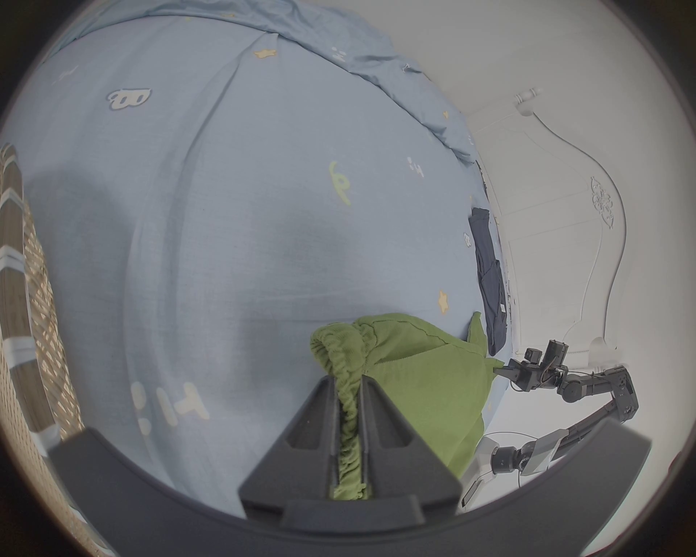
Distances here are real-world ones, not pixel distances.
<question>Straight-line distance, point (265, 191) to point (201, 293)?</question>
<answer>It's about 8.9 cm.</answer>
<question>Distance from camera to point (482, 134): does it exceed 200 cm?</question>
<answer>No.</answer>
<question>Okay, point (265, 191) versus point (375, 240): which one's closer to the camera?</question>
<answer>Point (265, 191) is closest.</answer>
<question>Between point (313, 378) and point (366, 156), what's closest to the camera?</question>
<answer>I'd say point (313, 378).</answer>
